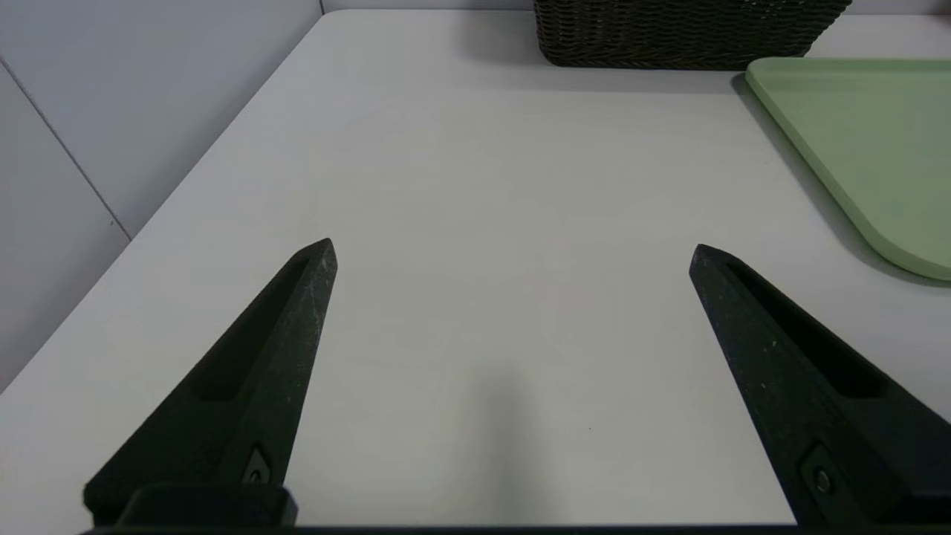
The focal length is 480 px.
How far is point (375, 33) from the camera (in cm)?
51.6
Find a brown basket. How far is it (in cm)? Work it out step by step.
Position in the image: (635, 34)
Edges: (538, 34), (819, 34)
Apparent size = 819 − 538 = 281 px
Physical size ≈ 23.8 cm
Distance from the camera = focal length × physical size ÷ apparent size = 480 × 23.8 ÷ 281 = 40.7 cm
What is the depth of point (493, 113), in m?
0.39
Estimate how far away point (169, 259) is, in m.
0.27
